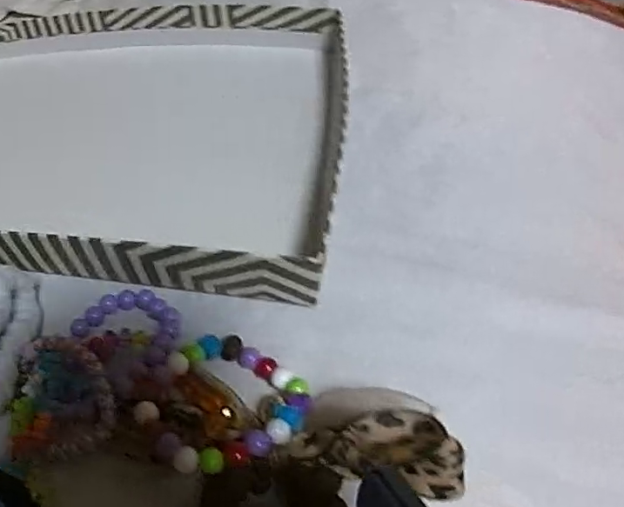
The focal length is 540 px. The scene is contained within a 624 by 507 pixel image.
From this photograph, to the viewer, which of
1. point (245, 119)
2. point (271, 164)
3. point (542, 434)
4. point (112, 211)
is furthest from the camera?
point (245, 119)

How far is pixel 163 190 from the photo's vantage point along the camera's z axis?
11.46 inches

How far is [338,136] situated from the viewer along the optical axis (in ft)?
0.900

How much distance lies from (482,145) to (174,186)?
0.196m

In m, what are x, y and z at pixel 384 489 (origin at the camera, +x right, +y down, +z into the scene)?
(0.017, 0.047, 0.103)

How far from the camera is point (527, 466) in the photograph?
0.687 feet

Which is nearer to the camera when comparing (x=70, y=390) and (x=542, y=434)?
(x=70, y=390)

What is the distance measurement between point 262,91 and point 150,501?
0.265m

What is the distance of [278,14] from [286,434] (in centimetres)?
29.5

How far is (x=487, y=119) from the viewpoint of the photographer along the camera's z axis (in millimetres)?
348

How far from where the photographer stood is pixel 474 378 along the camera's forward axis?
233 mm

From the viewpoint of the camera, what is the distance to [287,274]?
227 mm

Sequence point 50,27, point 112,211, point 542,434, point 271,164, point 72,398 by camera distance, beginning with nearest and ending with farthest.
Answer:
point 72,398, point 542,434, point 112,211, point 271,164, point 50,27

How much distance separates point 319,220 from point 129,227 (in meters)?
0.102

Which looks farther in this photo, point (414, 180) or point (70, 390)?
point (414, 180)

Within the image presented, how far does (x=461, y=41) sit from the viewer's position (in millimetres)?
414

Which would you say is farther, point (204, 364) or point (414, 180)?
point (414, 180)

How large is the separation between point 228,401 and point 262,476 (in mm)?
34

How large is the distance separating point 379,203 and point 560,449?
15.7 cm

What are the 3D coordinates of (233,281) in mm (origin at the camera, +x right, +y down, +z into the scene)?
(-35, 13, 238)

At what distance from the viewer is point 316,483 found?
0.184m

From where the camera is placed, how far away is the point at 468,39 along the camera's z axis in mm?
417

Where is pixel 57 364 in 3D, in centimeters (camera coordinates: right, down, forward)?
(-10.7, 4.7, 20.4)
